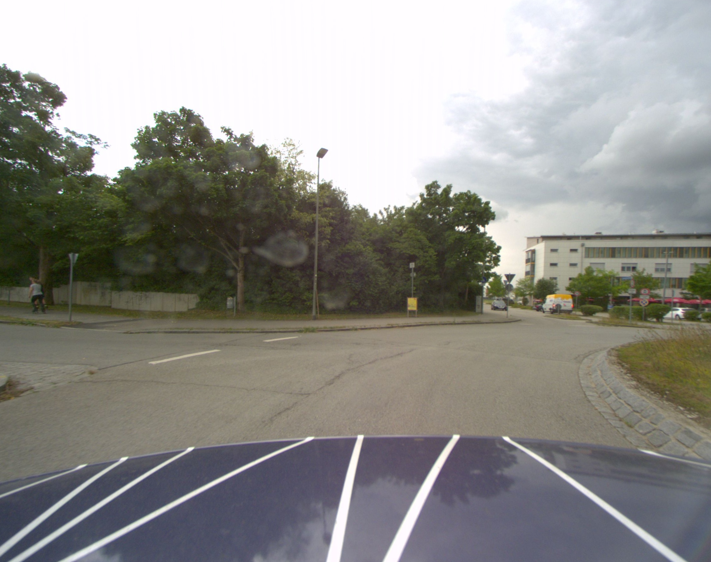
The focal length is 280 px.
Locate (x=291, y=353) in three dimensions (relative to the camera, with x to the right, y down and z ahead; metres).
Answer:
(-1.71, 1.93, 7.54)

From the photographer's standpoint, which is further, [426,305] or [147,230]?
[426,305]

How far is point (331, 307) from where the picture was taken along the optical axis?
16623 millimetres

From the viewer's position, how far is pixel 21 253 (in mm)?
21140

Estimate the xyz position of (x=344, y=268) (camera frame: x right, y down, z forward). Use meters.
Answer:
(-0.68, -0.71, 17.42)

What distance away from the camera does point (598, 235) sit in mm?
54934

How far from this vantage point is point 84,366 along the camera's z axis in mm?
5995

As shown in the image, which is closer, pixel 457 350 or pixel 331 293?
pixel 457 350

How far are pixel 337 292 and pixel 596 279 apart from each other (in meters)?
48.7

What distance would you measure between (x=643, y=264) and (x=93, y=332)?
3007 inches

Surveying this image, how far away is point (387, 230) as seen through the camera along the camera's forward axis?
2291cm

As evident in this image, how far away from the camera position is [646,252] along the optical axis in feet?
172

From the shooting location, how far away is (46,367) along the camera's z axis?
5.85 meters

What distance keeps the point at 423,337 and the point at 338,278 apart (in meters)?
9.11

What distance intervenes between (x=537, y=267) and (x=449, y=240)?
5226 cm

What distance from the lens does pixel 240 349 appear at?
8053 mm

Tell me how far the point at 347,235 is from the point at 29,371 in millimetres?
15733

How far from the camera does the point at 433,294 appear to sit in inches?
815

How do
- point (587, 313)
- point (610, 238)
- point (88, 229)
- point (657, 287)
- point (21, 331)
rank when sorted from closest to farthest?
point (21, 331), point (88, 229), point (587, 313), point (657, 287), point (610, 238)

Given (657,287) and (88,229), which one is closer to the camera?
(88,229)

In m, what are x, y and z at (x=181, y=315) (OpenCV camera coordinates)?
(-9.36, 1.88, 15.37)

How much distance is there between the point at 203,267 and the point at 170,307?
11.0 ft

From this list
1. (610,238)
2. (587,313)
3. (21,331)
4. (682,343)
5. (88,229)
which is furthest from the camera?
(610,238)
